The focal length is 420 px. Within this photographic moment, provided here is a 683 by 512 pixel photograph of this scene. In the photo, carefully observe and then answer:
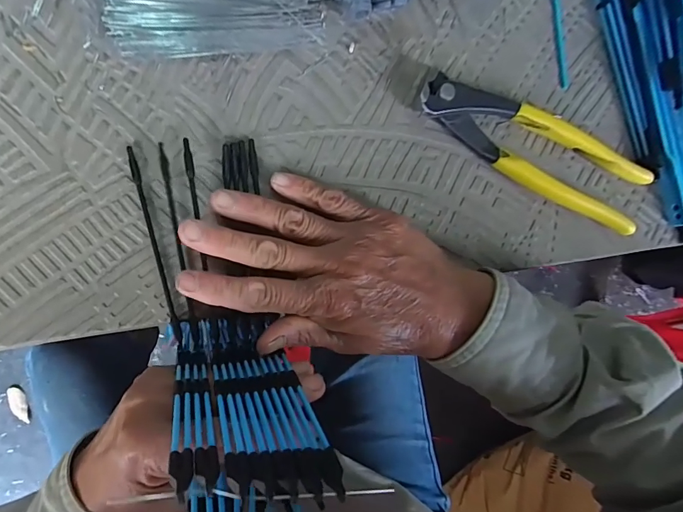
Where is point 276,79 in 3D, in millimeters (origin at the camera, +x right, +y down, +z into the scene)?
(-40, -104, 256)

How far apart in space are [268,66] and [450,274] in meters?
0.161

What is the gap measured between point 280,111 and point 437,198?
111 millimetres

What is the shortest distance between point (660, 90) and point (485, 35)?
11.6 centimetres

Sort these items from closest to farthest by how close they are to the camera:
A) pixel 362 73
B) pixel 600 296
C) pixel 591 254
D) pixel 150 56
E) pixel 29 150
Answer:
pixel 29 150
pixel 150 56
pixel 362 73
pixel 591 254
pixel 600 296

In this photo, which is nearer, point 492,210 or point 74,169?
point 74,169

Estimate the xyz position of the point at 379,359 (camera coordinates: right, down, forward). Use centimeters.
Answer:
(4.0, 11.5, 45.7)

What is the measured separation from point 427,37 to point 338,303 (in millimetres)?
181

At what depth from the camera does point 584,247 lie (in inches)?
11.92

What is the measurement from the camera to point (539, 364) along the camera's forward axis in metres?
0.238

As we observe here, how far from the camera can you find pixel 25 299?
8.06 inches

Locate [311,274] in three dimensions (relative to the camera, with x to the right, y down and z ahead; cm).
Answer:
(-1.8, 1.1, 23.0)

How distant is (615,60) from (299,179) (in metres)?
0.232

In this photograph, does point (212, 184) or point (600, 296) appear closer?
point (212, 184)

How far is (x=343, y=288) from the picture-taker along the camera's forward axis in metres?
0.225

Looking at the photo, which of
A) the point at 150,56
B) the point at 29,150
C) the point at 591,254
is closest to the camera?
the point at 29,150

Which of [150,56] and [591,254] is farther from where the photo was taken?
[591,254]

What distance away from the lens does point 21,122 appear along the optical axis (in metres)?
0.212

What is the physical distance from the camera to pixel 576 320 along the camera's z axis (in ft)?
0.851

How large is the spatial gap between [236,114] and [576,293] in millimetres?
1126

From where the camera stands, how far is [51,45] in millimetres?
220

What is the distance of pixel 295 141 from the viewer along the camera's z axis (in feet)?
0.841

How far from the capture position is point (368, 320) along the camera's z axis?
0.745 ft
